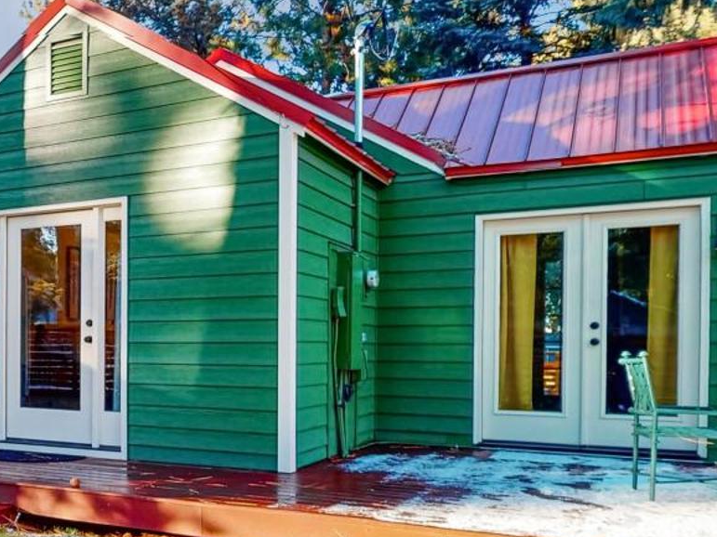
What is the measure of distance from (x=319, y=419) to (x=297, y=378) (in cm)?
59

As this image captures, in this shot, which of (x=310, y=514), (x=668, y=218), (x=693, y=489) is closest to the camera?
(x=310, y=514)

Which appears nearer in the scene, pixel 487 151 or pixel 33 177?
pixel 33 177

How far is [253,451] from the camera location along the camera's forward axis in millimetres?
5296

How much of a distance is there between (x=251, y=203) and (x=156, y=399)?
1538 mm

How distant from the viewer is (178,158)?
564 centimetres

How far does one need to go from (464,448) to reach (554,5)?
1024 centimetres

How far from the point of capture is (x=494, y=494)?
474cm

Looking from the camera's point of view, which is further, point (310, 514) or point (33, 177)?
point (33, 177)

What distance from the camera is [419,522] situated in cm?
395

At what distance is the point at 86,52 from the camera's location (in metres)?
5.94

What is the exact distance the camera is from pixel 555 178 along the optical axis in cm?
688

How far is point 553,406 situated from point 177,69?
3928mm

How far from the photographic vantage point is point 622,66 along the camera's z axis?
8.10 metres

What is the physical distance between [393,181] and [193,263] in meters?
2.29

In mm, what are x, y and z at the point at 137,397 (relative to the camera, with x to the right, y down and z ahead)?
(-1620, 935, 5617)

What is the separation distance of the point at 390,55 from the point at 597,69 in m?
8.05

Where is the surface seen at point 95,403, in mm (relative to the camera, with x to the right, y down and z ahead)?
(-1998, 1020, 5791)

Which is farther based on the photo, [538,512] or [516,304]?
[516,304]

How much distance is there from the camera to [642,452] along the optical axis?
629 centimetres

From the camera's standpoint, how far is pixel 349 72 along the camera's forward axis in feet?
52.3

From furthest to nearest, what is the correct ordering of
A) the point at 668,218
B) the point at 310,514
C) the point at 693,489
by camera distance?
1. the point at 668,218
2. the point at 693,489
3. the point at 310,514

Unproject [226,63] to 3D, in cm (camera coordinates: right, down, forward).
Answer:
(-128, -188, 758)
